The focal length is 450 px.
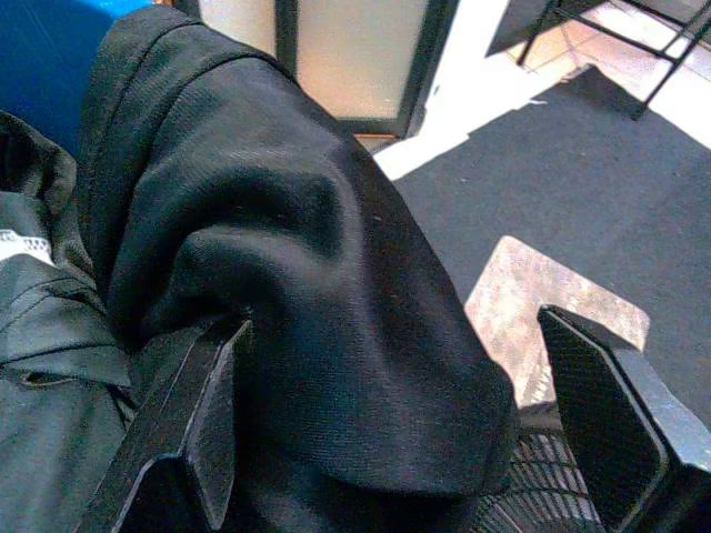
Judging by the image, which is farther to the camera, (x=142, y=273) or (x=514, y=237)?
(x=514, y=237)

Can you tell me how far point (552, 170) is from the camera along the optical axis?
1.076m

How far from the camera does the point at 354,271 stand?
9.8 centimetres

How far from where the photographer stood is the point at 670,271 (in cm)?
96.3

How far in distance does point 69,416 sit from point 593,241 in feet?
3.395

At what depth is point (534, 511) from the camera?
0.311 metres

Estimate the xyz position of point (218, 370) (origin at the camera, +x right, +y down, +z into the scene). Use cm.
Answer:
(-2.5, 1.9, 8.0)

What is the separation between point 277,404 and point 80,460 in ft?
0.329

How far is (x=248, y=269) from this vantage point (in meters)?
0.096

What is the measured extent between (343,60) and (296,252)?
845mm

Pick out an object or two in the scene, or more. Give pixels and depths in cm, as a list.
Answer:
- black garment (278, 245): 10.0 cm

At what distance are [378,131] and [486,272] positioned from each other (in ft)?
1.341

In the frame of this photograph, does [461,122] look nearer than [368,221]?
No

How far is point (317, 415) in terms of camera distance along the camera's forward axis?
91mm

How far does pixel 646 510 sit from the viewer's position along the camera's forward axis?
0.069 meters

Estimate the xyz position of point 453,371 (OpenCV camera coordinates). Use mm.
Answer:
(23, 26, 105)

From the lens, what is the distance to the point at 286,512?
9.2 cm

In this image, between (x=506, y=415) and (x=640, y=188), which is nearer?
(x=506, y=415)
